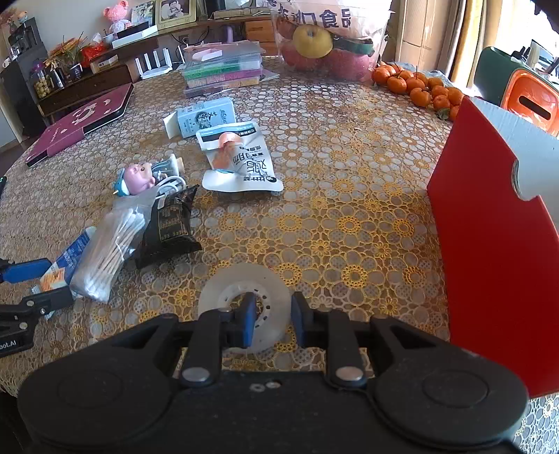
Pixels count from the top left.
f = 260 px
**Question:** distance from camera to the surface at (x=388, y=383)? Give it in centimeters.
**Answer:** Depth: 4.9cm.

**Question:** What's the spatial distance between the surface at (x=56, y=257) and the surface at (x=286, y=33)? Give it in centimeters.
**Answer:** Just about 47.9cm.

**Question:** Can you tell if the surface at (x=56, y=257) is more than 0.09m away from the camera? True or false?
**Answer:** true

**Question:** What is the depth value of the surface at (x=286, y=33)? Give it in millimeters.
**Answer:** Roughly 351mm.

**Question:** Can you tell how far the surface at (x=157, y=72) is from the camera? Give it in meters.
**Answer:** 1.392m from the camera.

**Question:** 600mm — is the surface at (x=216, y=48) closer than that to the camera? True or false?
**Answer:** true

